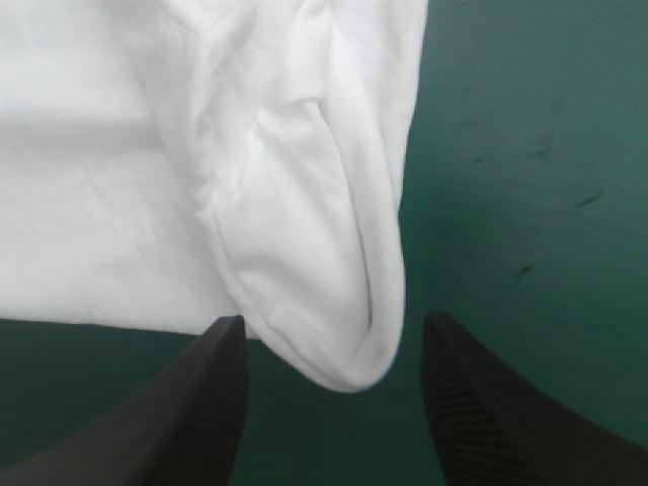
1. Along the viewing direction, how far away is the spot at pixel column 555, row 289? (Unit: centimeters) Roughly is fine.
17cm
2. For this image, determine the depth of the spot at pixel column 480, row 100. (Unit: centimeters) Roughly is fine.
16cm
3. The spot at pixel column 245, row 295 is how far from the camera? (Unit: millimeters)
174mm
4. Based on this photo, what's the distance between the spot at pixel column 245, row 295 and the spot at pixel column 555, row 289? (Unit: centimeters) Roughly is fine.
11cm
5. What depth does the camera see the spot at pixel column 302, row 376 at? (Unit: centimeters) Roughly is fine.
19cm
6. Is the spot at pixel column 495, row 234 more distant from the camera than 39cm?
No
